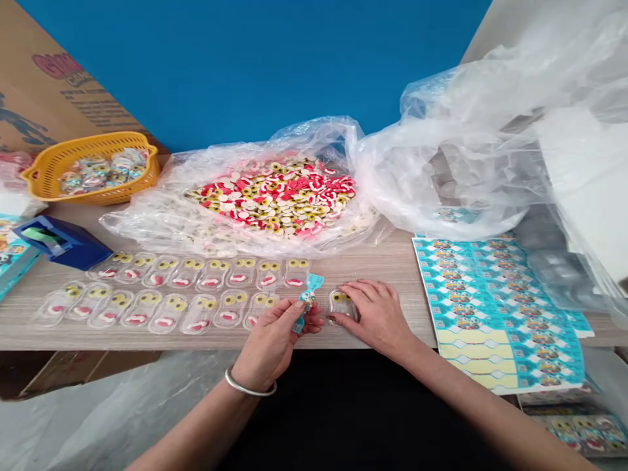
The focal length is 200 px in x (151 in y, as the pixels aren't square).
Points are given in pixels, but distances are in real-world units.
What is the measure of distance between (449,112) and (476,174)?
16.0cm

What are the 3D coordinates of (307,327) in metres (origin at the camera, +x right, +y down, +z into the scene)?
(-0.009, 0.187, 0.314)

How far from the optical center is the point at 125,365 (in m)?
0.92

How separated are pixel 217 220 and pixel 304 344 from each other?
35.1cm

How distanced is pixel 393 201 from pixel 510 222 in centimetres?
22.6

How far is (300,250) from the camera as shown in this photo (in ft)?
1.23

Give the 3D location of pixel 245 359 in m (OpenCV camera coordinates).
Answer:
(-0.078, 0.191, 0.244)

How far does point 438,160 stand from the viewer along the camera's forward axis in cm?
46.9

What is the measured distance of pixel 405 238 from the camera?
16.67 inches

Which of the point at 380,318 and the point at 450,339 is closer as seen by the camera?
the point at 380,318

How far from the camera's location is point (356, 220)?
0.40m

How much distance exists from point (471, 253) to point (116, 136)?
87.0 cm

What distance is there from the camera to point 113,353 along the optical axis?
892 millimetres

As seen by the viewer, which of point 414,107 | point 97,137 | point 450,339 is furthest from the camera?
point 97,137

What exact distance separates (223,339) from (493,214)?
60.2cm

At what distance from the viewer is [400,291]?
378mm

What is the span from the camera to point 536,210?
352 mm

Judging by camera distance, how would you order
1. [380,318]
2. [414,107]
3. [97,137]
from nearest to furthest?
[380,318] → [414,107] → [97,137]

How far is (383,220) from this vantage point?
427mm

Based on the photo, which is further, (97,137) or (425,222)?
(97,137)

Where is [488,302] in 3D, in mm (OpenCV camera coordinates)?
(315, 160, 345)

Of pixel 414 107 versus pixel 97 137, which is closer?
pixel 414 107

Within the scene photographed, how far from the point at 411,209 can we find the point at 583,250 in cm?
24.2
